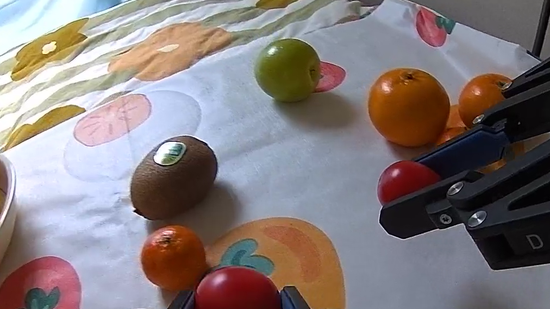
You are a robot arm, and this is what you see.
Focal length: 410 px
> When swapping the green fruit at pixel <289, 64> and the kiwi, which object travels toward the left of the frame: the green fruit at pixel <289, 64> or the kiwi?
The green fruit.
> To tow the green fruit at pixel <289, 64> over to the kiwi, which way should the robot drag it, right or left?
Left.
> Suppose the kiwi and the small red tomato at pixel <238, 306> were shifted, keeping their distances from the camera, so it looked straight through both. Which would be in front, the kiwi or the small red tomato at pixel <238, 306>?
The small red tomato.
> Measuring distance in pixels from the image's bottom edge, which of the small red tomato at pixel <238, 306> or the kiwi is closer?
The small red tomato.
